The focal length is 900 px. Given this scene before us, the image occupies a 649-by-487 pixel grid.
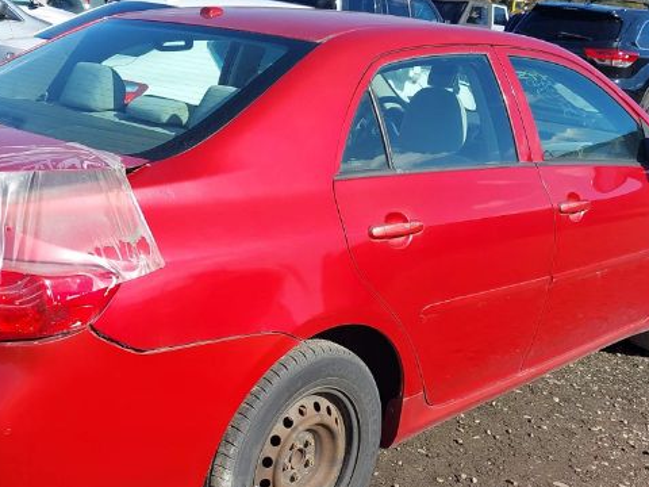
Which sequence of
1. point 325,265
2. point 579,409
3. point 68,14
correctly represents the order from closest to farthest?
1. point 325,265
2. point 579,409
3. point 68,14

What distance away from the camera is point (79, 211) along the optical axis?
213cm

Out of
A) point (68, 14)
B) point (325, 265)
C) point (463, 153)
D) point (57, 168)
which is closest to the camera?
point (57, 168)

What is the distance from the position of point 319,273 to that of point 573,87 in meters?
1.97

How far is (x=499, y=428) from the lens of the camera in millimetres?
4012

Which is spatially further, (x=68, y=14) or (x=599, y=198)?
(x=68, y=14)

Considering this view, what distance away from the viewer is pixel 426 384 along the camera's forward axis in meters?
3.14

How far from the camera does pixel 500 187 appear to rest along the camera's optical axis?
333 centimetres

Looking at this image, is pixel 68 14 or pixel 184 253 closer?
pixel 184 253

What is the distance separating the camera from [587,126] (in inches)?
158

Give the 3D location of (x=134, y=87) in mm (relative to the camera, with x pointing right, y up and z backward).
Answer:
(-657, 540, -3094)

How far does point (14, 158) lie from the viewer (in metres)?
2.14

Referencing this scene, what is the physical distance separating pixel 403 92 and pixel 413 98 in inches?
2.9

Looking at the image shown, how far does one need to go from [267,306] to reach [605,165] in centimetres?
205

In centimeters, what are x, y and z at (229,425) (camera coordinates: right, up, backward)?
(-26, -50, -247)

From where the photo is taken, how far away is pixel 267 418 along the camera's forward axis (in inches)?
100

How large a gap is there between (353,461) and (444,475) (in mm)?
741

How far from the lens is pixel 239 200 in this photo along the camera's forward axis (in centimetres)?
248

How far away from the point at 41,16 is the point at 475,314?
8913 mm

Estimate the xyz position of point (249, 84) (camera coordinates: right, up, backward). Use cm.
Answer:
(-24, 50, -281)

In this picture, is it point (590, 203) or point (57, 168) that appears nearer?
point (57, 168)

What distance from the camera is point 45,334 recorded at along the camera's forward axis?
81.5 inches

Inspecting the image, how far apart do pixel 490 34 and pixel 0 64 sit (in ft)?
6.48
